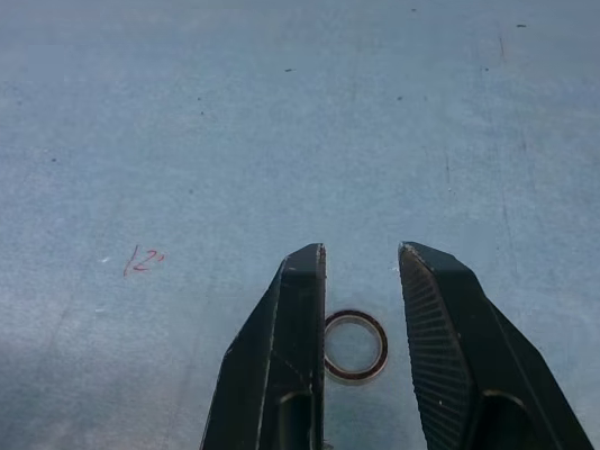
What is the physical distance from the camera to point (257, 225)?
17.9 centimetres

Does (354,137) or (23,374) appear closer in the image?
(23,374)

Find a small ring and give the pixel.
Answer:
(354, 345)

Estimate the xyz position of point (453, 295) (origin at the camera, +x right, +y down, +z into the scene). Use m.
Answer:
(0.026, 0.012, 0.075)

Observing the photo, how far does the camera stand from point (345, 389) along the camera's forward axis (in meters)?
0.144

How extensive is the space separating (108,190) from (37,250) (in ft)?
0.112

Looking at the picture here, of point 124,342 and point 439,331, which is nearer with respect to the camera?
point 439,331

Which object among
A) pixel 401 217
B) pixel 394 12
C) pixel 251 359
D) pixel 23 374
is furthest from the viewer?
pixel 394 12

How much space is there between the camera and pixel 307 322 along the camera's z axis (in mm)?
71

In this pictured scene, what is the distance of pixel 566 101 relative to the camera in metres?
0.235

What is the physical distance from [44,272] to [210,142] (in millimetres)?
84

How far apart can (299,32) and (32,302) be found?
19.0 cm

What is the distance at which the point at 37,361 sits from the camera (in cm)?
14.5

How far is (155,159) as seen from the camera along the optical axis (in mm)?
192

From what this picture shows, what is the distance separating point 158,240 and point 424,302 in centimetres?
11.8

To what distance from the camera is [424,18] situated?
0.270 meters

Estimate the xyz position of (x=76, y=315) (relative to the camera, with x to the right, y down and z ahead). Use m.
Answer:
(-0.076, 0.031, 0.154)

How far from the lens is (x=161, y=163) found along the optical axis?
191mm
